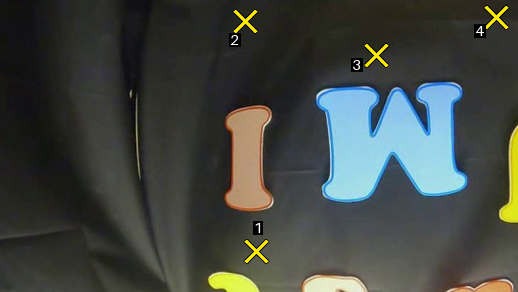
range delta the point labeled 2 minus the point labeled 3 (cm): 13.5
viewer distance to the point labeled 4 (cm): 53.3
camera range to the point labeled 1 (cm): 90.4
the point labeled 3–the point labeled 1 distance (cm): 71.4
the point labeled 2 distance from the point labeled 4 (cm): 67.4
